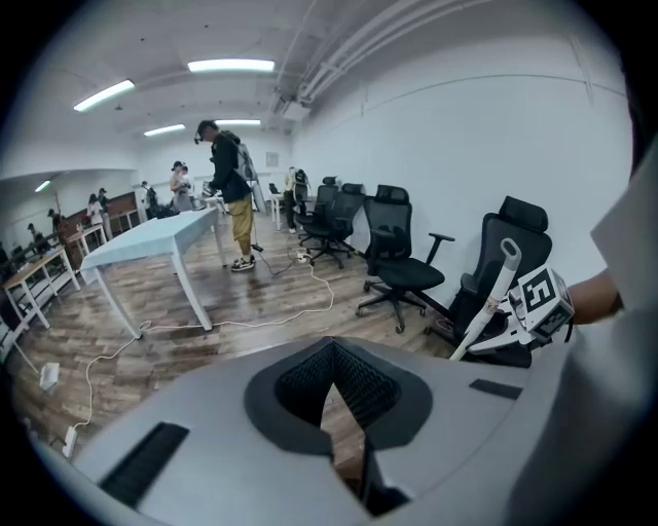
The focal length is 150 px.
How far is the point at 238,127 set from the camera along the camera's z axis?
12.211 feet

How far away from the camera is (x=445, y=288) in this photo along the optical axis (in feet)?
4.11

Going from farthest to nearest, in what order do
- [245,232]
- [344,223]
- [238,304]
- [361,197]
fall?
[361,197]
[344,223]
[245,232]
[238,304]

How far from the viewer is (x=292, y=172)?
288.8 centimetres

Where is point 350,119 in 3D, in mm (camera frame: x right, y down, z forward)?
(305, -2279, 1970)

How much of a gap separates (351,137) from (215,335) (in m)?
2.98

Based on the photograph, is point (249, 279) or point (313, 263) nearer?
point (249, 279)

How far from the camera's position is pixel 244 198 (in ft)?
4.70

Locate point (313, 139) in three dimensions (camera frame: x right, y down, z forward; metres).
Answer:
(-0.443, -3.021, 3.241)

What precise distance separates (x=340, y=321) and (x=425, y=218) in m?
1.24

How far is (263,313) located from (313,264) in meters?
0.95

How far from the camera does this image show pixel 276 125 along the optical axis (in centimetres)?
412.0

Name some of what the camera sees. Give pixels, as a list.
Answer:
- handle [492,297]

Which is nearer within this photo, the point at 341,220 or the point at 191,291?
the point at 191,291

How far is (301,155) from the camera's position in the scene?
13.323ft

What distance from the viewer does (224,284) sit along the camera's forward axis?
1.48 m

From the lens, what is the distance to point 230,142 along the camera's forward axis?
1.13 meters

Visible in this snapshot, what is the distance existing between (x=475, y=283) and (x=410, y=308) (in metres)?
0.80
